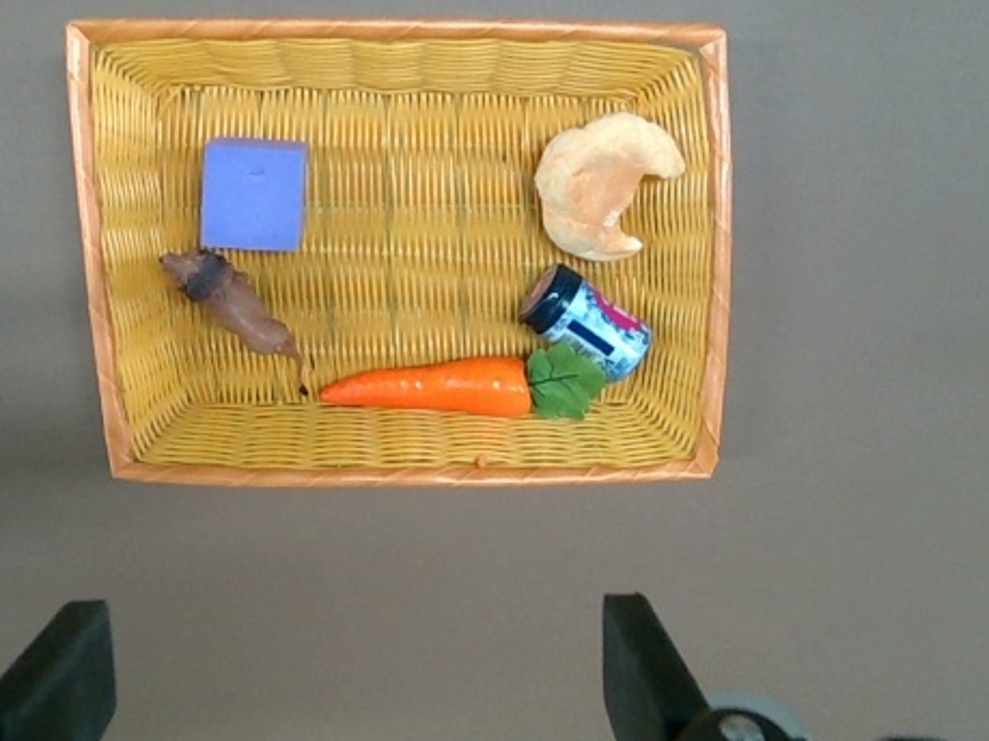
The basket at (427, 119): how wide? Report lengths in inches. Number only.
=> 15.4
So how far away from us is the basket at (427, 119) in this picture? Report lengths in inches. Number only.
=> 21.6
